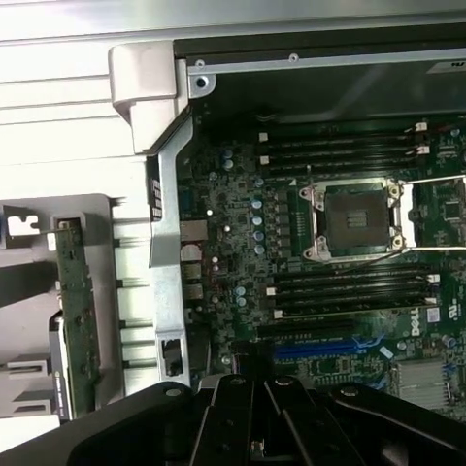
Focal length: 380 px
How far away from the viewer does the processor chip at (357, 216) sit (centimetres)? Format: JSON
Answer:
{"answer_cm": 35.2}
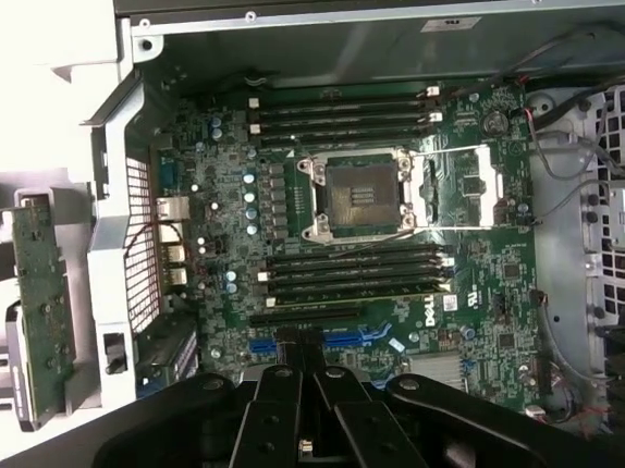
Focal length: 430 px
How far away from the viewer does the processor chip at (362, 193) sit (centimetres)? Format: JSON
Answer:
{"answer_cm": 35.1}
